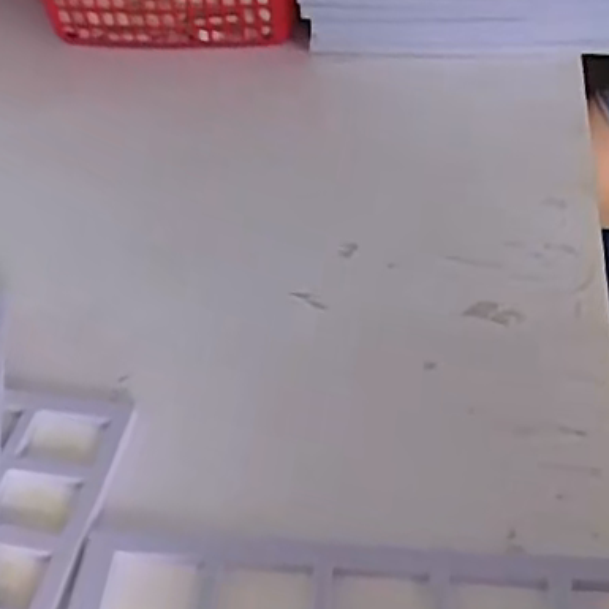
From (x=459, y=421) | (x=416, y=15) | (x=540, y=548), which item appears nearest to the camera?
(x=540, y=548)

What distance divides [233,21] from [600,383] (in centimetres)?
55.5

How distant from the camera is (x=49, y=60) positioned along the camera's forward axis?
101.3cm

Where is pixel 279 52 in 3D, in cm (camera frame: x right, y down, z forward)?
(-2.7, -26.7, 97.7)

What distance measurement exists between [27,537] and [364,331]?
0.907ft

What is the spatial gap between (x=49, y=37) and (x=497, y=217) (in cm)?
54.9

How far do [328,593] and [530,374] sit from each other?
21.9 cm

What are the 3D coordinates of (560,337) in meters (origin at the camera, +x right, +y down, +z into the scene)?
(0.180, 0.022, 0.683)

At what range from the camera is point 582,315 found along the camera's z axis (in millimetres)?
694

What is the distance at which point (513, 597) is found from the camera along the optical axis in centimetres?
54.4

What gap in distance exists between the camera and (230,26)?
98.4cm

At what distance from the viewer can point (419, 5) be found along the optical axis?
893mm

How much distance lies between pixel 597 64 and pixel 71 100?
0.553 m

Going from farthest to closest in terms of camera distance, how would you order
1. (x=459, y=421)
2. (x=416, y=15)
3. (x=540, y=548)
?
(x=416, y=15) → (x=459, y=421) → (x=540, y=548)

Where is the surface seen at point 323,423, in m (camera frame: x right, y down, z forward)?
(0.012, 0.078, 0.635)

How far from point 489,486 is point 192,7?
608mm

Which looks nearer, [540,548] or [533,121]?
[540,548]

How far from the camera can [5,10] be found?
38.82 inches

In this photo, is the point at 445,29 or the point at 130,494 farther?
the point at 445,29

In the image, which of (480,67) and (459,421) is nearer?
(459,421)

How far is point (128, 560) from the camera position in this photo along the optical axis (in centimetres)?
56.8

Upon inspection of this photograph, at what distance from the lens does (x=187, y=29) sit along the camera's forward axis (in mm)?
990

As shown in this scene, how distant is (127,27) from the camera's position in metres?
0.993
